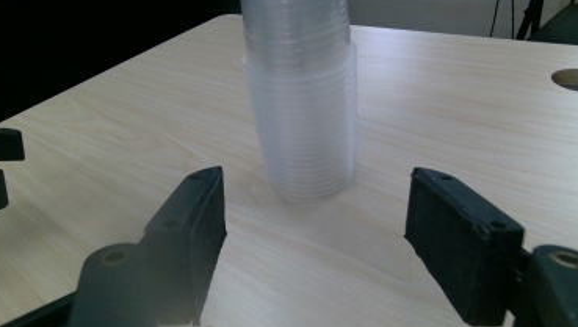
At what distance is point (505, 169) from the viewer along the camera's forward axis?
0.811 ft

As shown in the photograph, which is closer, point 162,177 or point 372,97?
point 162,177

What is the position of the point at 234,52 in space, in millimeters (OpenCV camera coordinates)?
(-79, -160, 492)

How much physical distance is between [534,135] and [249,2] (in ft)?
0.80

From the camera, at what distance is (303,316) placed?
0.18 meters

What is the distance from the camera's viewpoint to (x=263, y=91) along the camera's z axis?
207mm

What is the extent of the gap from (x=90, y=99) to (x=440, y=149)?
0.41 meters

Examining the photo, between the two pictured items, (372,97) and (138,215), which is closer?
(138,215)

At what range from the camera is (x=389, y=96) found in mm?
346

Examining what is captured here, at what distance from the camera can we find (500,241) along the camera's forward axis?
2.73 inches

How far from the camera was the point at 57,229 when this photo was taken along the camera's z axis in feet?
0.84

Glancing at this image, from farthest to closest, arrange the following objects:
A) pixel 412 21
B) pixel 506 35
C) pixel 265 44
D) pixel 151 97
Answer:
pixel 412 21 → pixel 506 35 → pixel 151 97 → pixel 265 44

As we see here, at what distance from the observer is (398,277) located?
0.19 metres

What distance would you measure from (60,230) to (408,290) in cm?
25.0

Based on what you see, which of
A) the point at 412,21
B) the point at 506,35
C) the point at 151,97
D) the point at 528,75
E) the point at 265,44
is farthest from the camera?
the point at 412,21

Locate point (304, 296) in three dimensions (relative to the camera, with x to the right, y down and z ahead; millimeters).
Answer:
(9, 75, 190)

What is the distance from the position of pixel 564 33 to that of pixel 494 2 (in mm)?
421

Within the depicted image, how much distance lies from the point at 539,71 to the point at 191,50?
1.454ft

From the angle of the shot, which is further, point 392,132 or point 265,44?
point 392,132

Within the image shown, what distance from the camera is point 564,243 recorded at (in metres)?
0.20

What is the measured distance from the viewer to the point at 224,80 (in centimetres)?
42.2

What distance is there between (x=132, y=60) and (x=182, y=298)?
530 mm

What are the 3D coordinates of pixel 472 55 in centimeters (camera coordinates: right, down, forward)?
(21.0, -12.4, 39.2)
